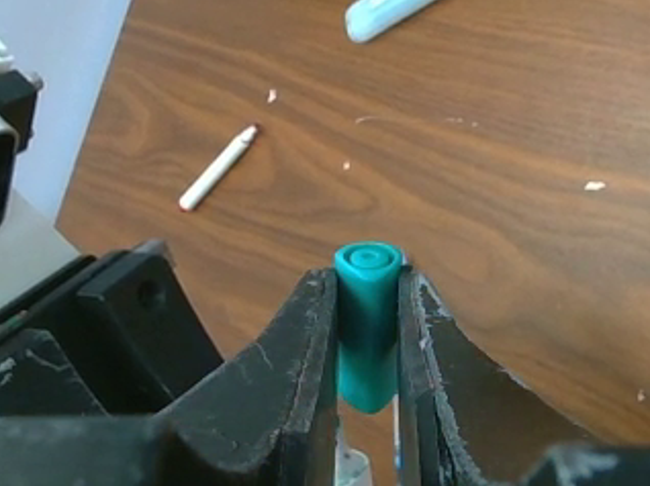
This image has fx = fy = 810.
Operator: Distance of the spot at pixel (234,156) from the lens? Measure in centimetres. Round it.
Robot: Its depth is about 51 centimetres.
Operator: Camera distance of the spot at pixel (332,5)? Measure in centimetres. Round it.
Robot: Roughly 47 centimetres from the viewpoint.
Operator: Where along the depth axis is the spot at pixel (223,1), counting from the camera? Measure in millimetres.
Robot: It's roughly 556 millimetres from the lens.
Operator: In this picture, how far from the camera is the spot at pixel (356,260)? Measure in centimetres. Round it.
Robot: Around 14 centimetres.
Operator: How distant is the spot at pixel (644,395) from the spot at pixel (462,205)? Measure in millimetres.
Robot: It comes to 122 millimetres.
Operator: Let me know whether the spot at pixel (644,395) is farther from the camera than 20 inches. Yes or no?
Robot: no
